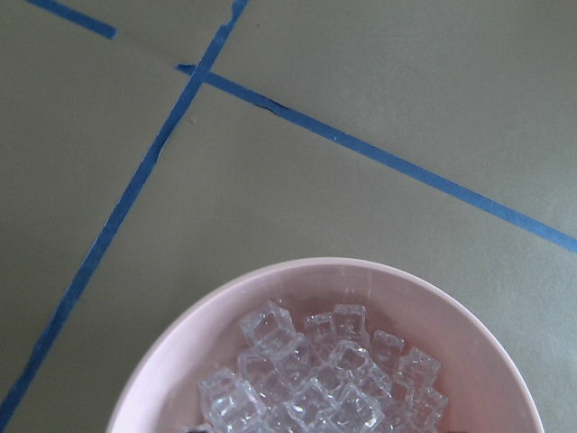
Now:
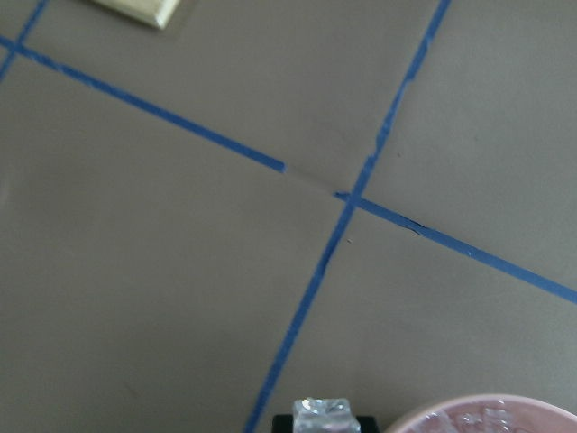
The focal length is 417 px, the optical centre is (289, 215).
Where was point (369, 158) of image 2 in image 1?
[222, 27]
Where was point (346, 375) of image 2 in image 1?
[176, 281]
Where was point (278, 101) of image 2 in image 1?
out of view
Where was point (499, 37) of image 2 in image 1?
out of view
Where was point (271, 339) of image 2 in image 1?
[82, 239]
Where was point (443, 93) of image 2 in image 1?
out of view
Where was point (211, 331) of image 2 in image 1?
[0, 229]
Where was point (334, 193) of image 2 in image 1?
[177, 66]
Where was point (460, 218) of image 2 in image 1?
[325, 99]
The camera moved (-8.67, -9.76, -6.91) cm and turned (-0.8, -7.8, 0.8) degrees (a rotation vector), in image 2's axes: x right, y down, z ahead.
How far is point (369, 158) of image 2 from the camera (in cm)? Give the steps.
In image 1: (222, 27)
Lens distortion: small
With the camera's turn undone = (222, 27) rotated by (0.8, 7.8, -0.8) degrees = (276, 23)
Shift in y = 23 - 158 = -135 px
Pixels from centre = 23 - 215 = -192 px
Depth = (focal length * move down - pixels from centre * move ahead) / shift = (417 * (-9.76) - (-192) * (-6.91)) / (-135) = (-4069.92 - 1326.72) / (-135) = -5396.64 / (-135) = 40.0 cm
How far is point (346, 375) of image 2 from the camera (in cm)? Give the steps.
In image 1: (176, 281)
Lens distortion: small
With the camera's turn undone = (176, 281) rotated by (0.8, 7.8, -0.8) degrees = (236, 274)
Shift in x = 236 - 346 = -110 px
Pixels from centre = 236 - 289 = -53 px
Depth = (focal length * move right - pixels from centre * move ahead) / shift = (417 * (-8.67) - (-53) * (-6.91)) / (-110) = (-3615.39 - 366.23) / (-110) = -3981.62 / (-110) = 36.2 cm
